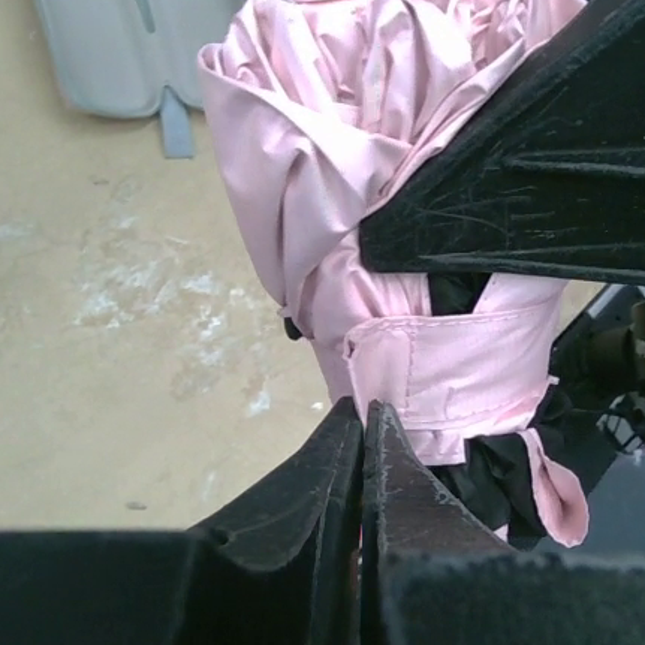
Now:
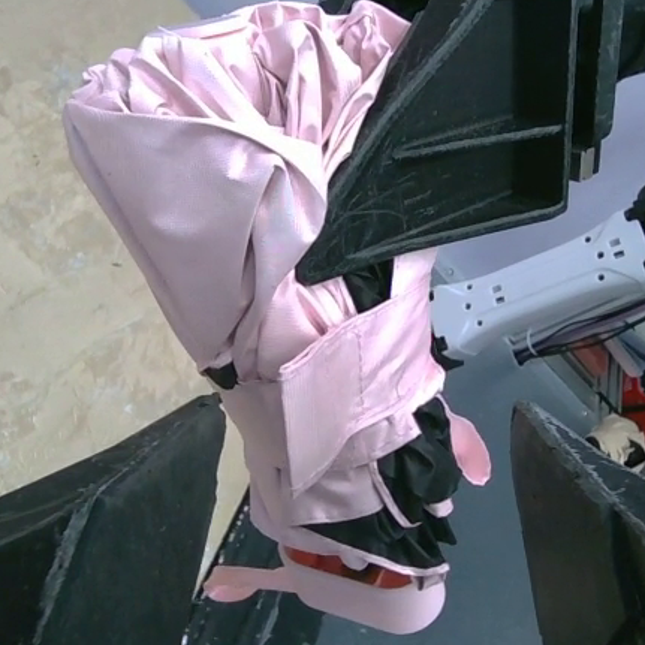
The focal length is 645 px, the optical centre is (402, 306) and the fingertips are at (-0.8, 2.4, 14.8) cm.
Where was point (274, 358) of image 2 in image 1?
[327, 327]
